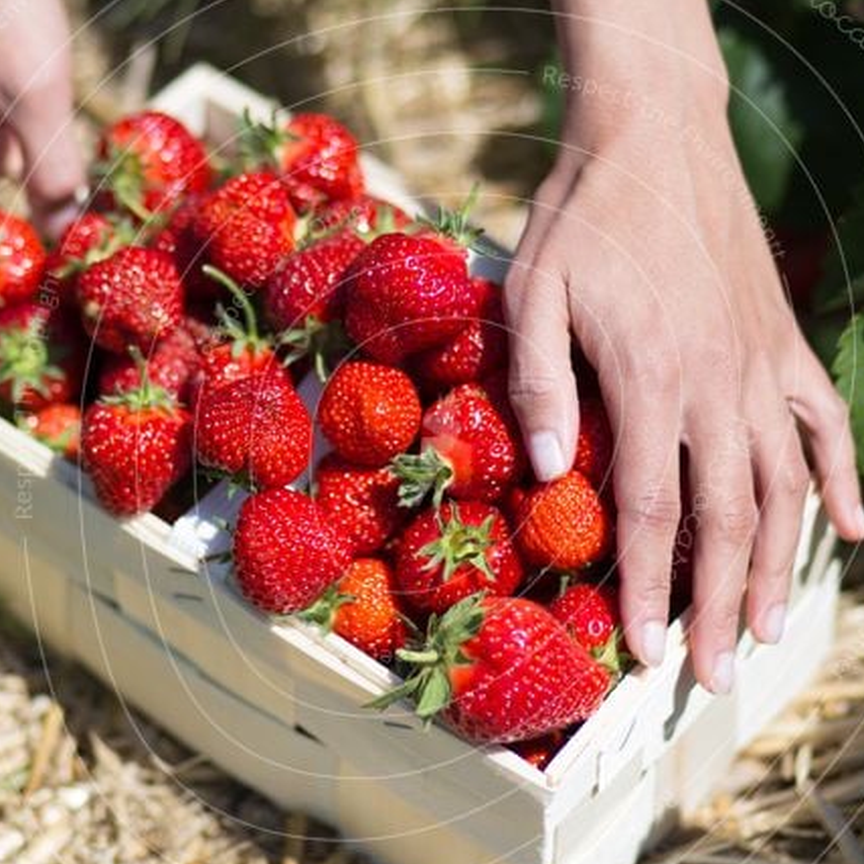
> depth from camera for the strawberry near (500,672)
approx. 80.6cm
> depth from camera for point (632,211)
approx. 86.6cm
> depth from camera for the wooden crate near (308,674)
approx. 85.9cm
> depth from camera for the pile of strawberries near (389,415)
approx. 84.8cm
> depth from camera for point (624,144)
approx. 87.7cm
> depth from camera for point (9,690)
approx. 98.7cm
